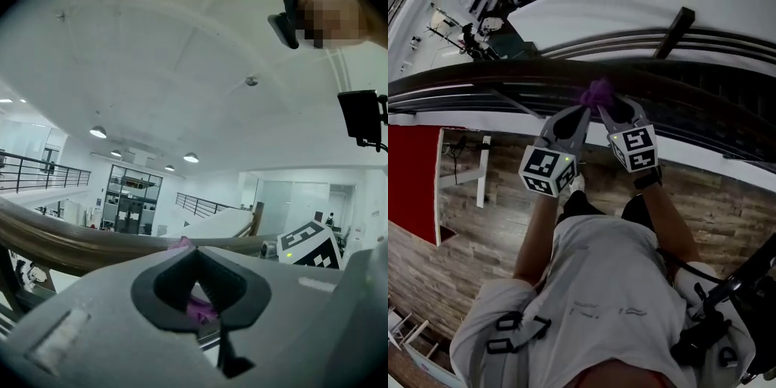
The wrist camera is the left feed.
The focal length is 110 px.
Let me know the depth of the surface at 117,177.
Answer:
6.666 m
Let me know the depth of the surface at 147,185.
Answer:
7.571 m
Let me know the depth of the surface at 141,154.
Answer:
5.304 m
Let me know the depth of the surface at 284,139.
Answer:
2.122 m
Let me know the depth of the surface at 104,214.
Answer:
6.381 m
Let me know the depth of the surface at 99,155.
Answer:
5.324 m
